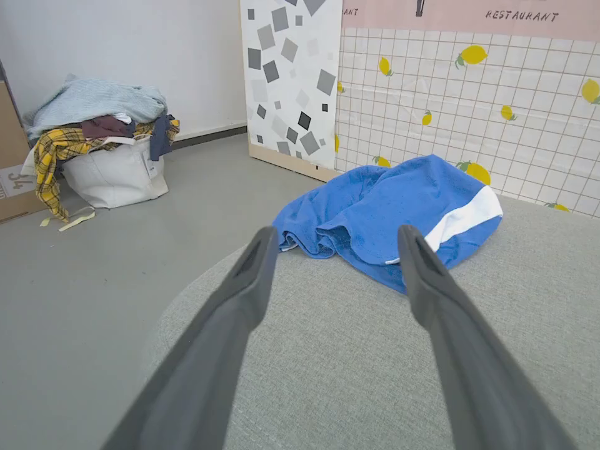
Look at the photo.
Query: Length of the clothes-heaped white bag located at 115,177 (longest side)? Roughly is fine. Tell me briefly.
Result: 344 millimeters.
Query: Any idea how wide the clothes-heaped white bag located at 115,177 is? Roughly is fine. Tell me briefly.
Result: My estimate is 222 millimeters.
